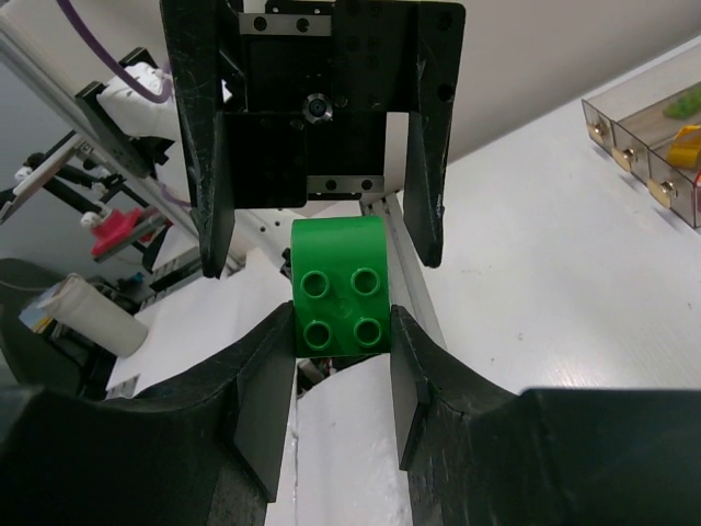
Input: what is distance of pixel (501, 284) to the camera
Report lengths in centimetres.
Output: ~54.2 cm
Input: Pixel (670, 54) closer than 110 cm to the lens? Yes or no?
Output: Yes
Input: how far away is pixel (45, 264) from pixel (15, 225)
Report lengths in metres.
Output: ~0.269 m
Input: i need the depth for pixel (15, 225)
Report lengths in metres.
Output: ~2.311 m
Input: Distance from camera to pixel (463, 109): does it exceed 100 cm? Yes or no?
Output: No
